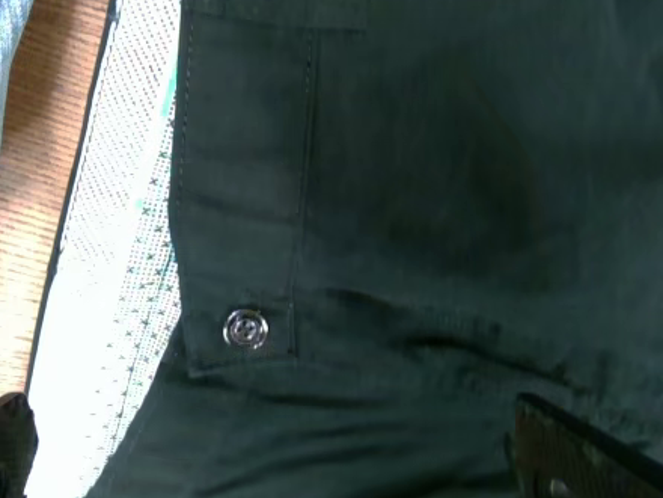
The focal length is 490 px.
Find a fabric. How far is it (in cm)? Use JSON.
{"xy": [463, 190], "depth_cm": 17.4}
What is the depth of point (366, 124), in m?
0.16
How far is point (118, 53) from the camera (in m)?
0.14
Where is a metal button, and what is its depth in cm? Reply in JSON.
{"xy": [246, 326], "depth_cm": 17.1}
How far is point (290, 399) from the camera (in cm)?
18.5
